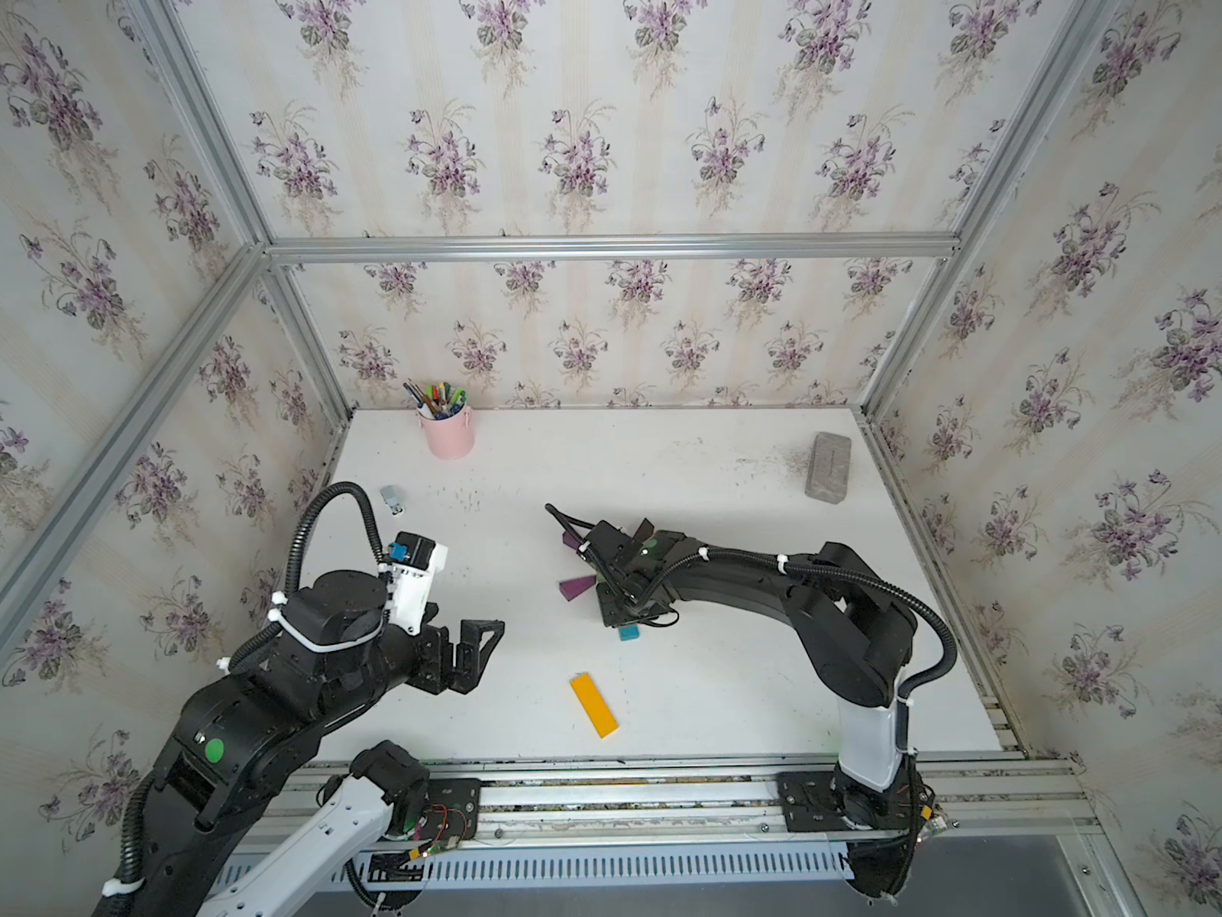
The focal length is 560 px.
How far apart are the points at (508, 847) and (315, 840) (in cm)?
26.1
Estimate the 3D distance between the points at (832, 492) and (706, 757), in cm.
53.5
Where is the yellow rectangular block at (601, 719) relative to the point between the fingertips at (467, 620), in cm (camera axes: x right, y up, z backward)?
15.3, -19.9, -19.1
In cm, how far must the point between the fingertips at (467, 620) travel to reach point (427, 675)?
10.4
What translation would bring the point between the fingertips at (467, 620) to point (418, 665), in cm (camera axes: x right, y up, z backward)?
-2.4, -1.4, 10.1
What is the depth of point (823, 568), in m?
0.54
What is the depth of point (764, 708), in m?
0.83
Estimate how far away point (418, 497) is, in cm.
107.3
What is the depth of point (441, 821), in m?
0.71
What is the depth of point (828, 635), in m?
0.48
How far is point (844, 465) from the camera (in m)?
1.10
